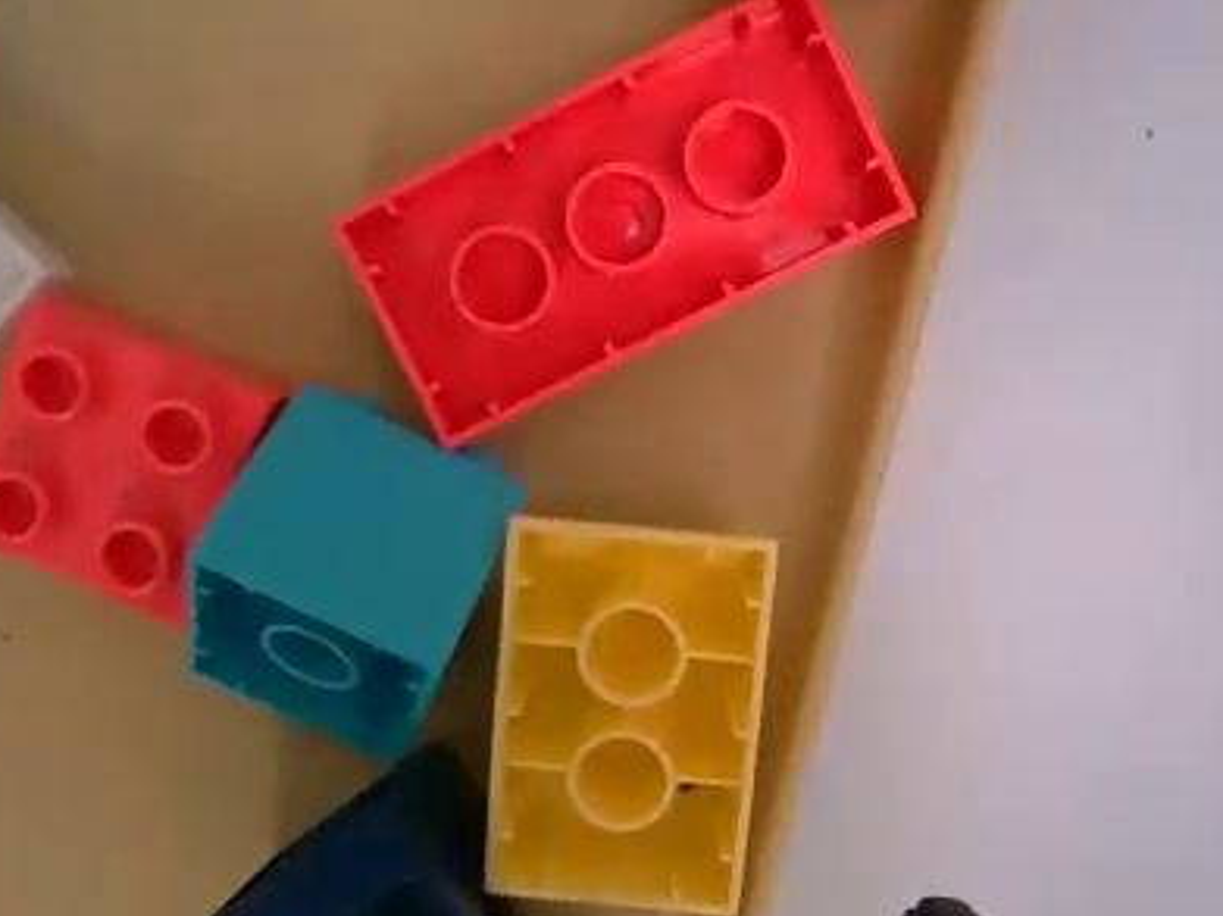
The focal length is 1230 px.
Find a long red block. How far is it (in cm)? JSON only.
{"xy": [627, 207], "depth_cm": 15.2}
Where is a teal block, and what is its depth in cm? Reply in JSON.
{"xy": [355, 573], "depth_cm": 14.3}
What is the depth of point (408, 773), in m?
0.163
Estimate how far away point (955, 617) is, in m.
0.172
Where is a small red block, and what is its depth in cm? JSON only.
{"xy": [123, 454], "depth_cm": 15.0}
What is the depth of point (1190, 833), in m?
0.176
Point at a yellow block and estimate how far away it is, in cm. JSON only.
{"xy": [624, 717], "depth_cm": 15.2}
